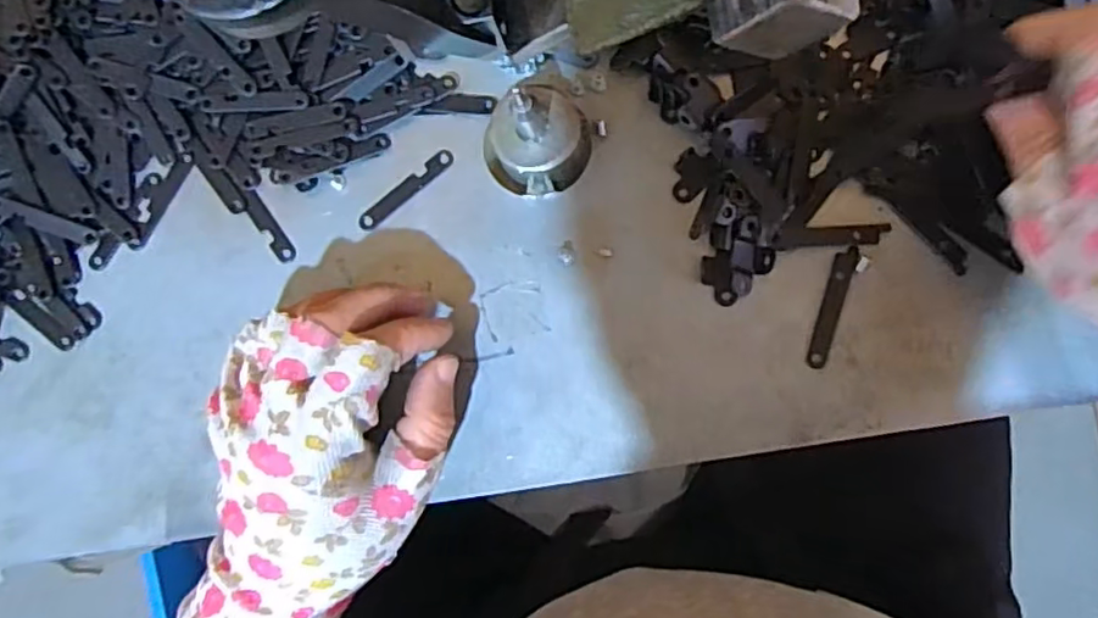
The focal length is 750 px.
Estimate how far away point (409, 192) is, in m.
0.342
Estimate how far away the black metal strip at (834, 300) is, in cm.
31.7
